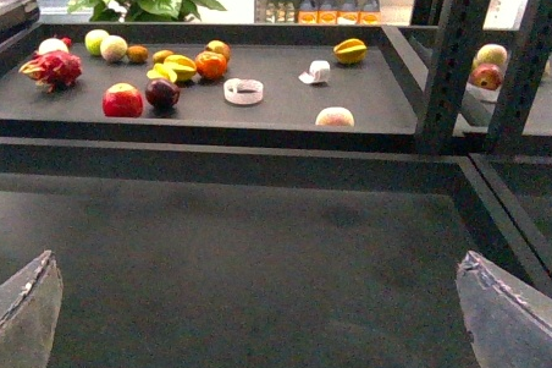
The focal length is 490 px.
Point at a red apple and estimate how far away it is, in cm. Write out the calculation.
Location: (122, 102)
Opposite edges: (103, 100), (142, 100)
Apparent size = 142 - 103 = 39 px
True size ≈ 8.6 cm
Distance from the camera = focal length * true size / apparent size = 490 * 8.6 / 39 = 108.1 cm
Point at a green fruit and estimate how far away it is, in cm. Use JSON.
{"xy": [94, 37], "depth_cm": 153.0}
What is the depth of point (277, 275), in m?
0.703
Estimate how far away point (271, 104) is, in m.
1.185
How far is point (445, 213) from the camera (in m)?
0.817
